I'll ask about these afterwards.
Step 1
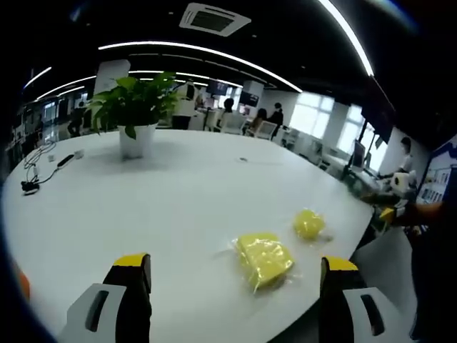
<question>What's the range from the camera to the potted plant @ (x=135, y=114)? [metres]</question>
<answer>The camera is 0.371m from the potted plant @ (x=135, y=114).</answer>
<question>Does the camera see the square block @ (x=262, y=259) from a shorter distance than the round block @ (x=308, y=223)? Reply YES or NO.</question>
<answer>YES</answer>
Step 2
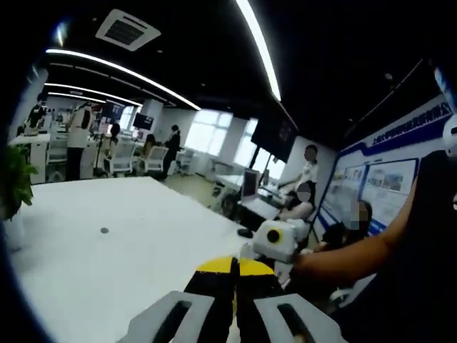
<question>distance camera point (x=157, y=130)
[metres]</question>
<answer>Around 5.578m.</answer>
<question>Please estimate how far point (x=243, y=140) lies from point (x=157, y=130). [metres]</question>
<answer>My estimate is 3.853m.</answer>
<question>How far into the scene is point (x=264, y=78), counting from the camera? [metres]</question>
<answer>That's 2.525m.</answer>
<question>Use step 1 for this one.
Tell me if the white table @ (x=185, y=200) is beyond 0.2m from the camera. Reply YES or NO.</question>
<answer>YES</answer>
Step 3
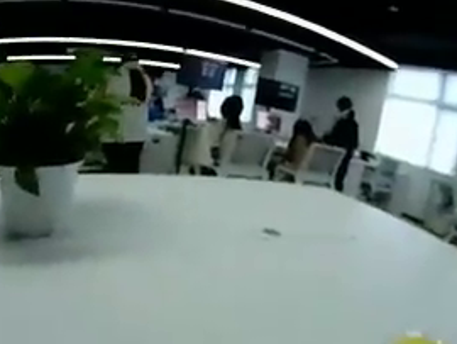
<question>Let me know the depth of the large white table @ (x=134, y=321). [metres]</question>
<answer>Maybe 0.364m.</answer>
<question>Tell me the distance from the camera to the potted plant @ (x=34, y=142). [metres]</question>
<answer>Somewhere near 0.510m.</answer>
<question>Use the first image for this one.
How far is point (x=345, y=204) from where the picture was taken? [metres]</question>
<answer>I'd say 0.572m.</answer>
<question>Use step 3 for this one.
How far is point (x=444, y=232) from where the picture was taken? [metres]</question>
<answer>Somewhere near 4.092m.</answer>
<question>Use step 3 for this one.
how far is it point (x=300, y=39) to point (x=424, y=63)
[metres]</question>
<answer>Estimated: 2.121m.</answer>
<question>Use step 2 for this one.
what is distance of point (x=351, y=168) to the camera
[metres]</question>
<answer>That's 2.441m.</answer>
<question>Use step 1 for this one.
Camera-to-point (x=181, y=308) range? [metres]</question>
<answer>It's about 0.143m away.</answer>
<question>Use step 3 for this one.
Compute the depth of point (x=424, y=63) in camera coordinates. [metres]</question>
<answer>Maybe 4.917m.</answer>
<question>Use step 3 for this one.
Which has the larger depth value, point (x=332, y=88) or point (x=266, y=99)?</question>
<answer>That would be point (x=332, y=88).</answer>
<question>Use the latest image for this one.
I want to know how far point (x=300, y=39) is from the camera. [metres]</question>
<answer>I'd estimate 5.974m.</answer>
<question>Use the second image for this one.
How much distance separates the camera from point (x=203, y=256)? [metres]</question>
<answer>Approximately 0.544m.</answer>
